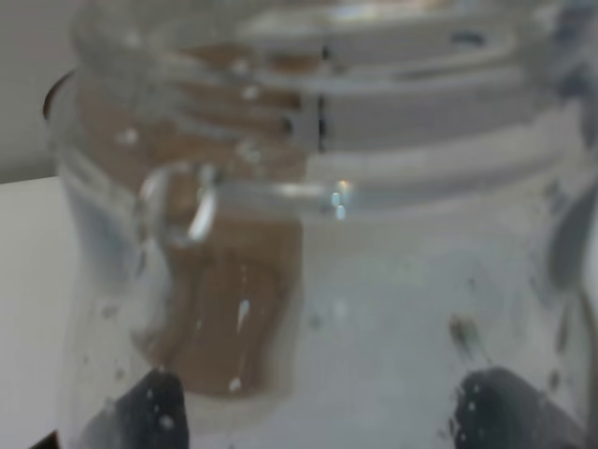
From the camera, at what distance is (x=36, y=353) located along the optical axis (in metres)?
0.191

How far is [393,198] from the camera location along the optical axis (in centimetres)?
24.7

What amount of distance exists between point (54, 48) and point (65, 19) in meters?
0.016

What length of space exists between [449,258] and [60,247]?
15.8 cm

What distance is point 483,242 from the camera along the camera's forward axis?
9.11 inches

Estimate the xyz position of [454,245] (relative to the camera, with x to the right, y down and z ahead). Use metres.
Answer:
(0.063, 0.010, 0.231)

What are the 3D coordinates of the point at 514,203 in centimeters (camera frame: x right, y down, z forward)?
(9.3, -0.7, 24.6)

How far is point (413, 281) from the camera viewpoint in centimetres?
21.8

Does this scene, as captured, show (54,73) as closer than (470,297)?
No

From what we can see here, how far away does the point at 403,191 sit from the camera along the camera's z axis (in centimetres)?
24.8

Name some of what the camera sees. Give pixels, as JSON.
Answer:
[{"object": "bottle", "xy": [374, 282]}]

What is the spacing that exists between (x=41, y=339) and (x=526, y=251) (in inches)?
7.23

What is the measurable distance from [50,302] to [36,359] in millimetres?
27

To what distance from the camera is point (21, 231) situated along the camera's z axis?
0.806 feet

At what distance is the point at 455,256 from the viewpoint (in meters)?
0.226

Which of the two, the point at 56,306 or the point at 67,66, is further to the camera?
the point at 67,66

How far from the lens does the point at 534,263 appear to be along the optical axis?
224mm
